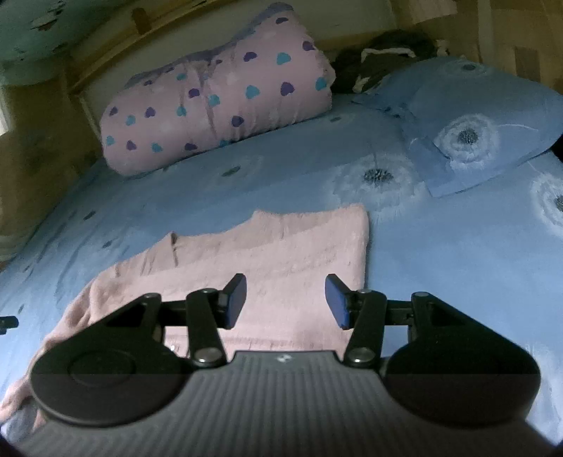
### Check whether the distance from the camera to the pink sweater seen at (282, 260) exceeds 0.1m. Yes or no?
yes

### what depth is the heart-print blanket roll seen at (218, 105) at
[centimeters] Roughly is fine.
Roughly 73cm.

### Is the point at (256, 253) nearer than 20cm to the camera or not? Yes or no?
no

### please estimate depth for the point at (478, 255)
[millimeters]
The depth is 215mm.

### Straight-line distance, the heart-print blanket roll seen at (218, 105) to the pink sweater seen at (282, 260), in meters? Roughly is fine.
About 0.61m apart.

